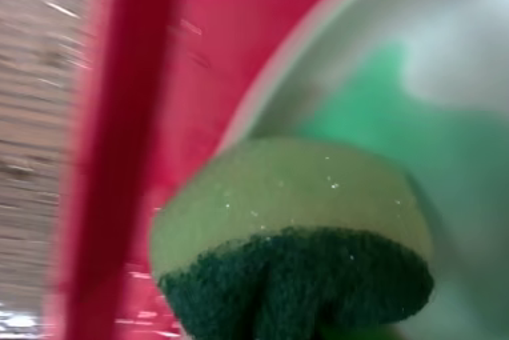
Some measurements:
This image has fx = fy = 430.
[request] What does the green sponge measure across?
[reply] 42 millimetres
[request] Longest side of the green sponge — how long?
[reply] 60 millimetres
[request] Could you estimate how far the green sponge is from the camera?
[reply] 86 millimetres
